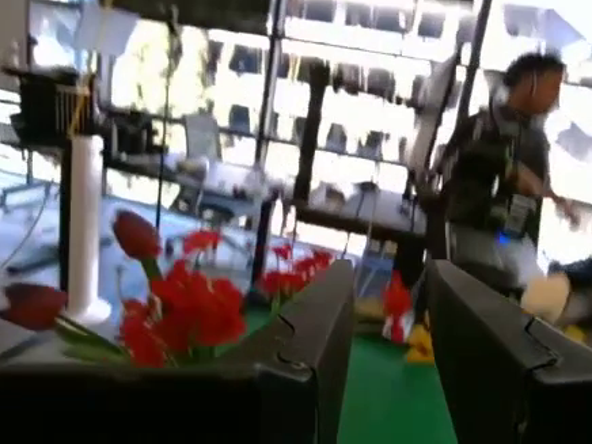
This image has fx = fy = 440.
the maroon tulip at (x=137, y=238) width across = 3.0 cm
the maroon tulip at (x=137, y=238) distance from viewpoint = 36.9 cm
